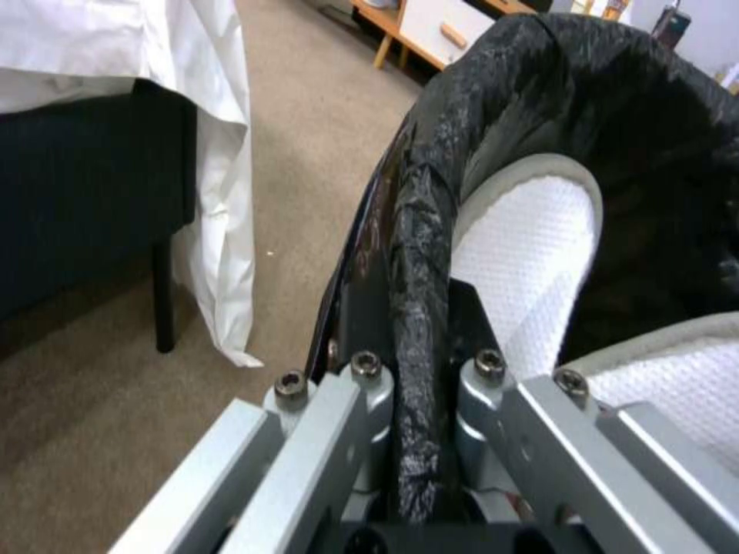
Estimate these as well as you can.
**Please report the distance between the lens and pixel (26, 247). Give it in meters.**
The camera is 0.344 m from pixel (26, 247).

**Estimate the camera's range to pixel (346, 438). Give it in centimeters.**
Pixel (346, 438) sits about 7.6 cm away.

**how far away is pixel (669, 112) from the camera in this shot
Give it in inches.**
The camera is 6.5 in from pixel (669, 112).

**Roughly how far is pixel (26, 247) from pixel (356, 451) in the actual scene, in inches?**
About 16.2 in.

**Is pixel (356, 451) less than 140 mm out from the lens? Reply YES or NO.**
YES

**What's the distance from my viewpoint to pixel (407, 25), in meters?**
It's roughly 1.550 m from the lens.

